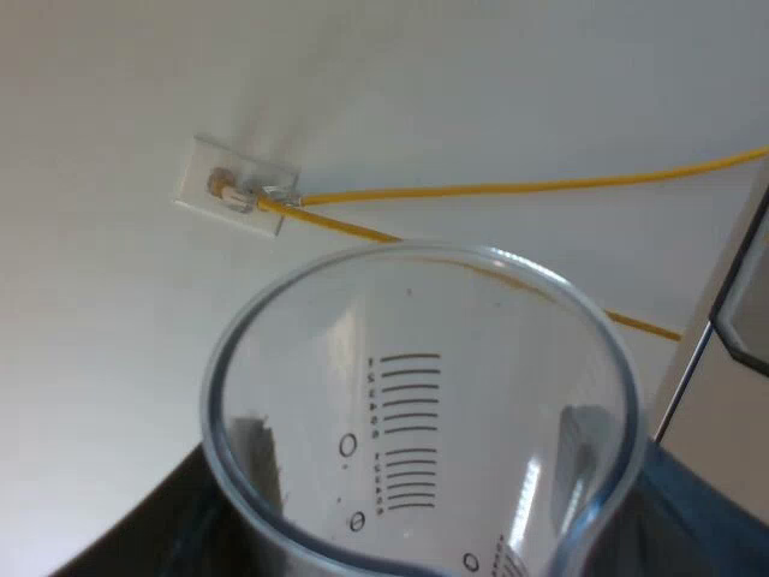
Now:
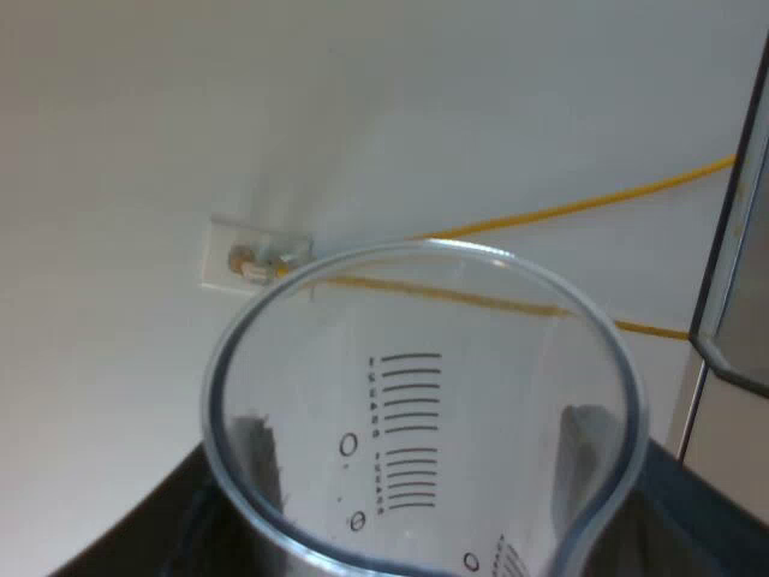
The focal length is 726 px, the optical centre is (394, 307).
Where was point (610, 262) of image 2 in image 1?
[590, 244]
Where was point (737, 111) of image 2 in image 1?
[737, 112]
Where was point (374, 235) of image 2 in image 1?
[361, 179]
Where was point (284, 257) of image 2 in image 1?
[266, 188]
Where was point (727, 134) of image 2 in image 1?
[724, 133]
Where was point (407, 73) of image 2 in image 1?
[419, 18]
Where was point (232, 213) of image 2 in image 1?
[219, 134]
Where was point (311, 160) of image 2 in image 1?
[308, 92]
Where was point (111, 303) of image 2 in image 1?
[80, 208]
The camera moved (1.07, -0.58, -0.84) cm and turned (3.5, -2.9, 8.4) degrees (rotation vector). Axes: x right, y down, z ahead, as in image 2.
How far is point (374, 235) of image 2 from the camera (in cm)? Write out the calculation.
Same point in image 1: (361, 179)
Lens distortion: small
Corrected for the turn = (361, 179) rotated by (-3.5, 2.9, -8.4) degrees = (383, 228)
Shift in x = 383 - 374 = 9 px, too small to triangulate
Estimated depth ≈ 84.3 cm
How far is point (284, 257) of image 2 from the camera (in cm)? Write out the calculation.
Same point in image 1: (266, 188)
Lens distortion: small
Corrected for the turn = (266, 188) rotated by (-3.5, 2.9, -8.4) degrees = (292, 251)
Shift in x = 292 - 284 = 8 px, too small to triangulate
Estimated depth ≈ 80.1 cm
